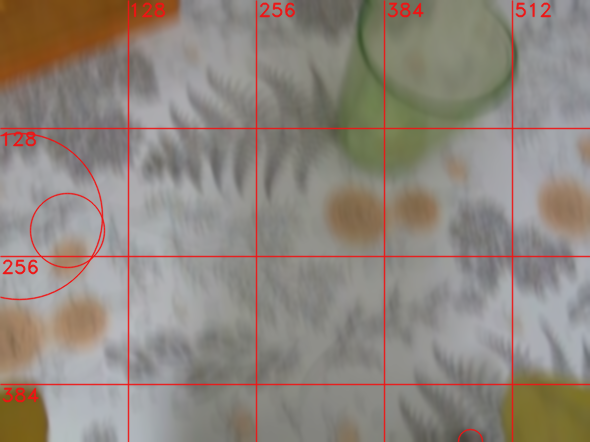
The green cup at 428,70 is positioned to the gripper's right.
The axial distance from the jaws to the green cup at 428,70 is 9 inches.
